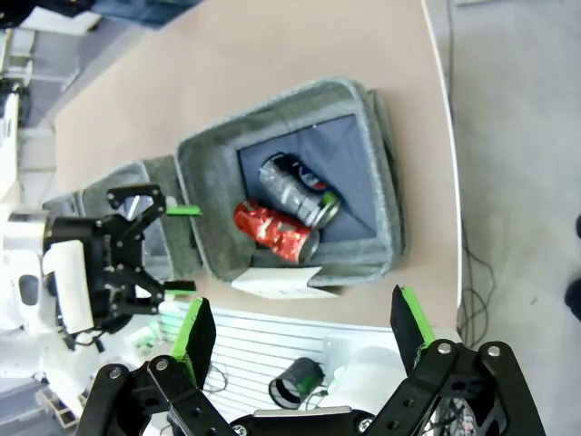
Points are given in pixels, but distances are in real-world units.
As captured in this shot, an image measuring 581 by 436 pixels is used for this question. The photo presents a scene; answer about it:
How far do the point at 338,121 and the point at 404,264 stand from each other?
21.0 centimetres

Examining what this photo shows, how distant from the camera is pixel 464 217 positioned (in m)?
1.100

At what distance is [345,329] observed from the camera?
0.631 m

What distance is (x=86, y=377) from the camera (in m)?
0.808

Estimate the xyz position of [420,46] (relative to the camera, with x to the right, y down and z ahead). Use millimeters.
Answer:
(167, -228, 361)

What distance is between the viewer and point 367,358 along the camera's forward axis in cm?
56.9

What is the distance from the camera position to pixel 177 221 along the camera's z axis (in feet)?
1.797

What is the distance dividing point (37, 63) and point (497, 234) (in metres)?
5.083

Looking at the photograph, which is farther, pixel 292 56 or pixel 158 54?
pixel 158 54

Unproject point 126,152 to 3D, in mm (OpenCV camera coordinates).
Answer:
(-388, -171, 705)

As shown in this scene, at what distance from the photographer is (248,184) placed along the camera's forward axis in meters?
0.520

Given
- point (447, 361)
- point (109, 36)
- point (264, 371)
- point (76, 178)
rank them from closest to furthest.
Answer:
point (447, 361) → point (264, 371) → point (76, 178) → point (109, 36)

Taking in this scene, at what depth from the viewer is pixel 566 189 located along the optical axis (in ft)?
2.886

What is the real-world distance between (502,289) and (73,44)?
404.9 cm

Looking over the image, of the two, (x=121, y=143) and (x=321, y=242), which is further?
(x=121, y=143)

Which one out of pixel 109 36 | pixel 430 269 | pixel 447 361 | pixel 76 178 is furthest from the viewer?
pixel 109 36

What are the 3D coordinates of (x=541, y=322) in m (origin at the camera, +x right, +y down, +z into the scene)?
(0.959, 0.377, 0.969)

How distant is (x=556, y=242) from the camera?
91.9 cm

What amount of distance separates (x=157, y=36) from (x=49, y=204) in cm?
60.1

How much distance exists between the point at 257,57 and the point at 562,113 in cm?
108.7

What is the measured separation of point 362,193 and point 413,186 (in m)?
0.068

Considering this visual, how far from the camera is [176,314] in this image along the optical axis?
887 mm
